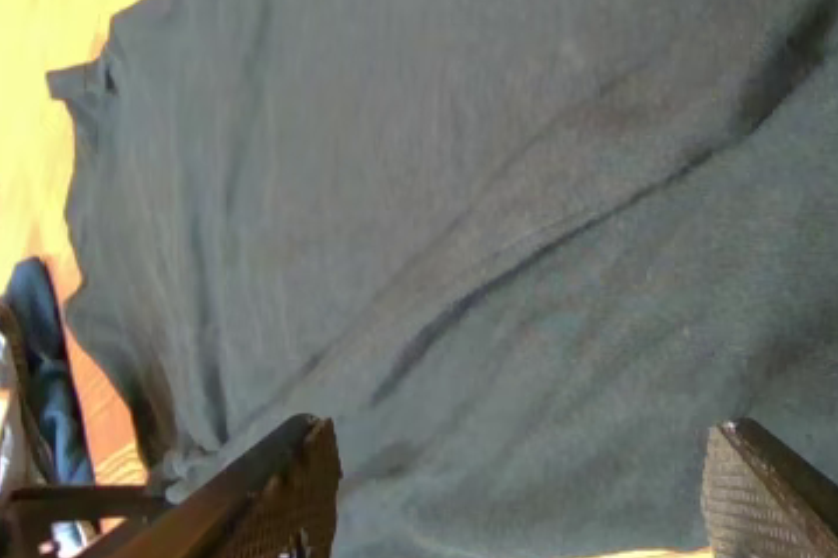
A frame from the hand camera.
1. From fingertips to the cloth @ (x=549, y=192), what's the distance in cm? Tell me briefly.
Estimated at 11.0 cm.
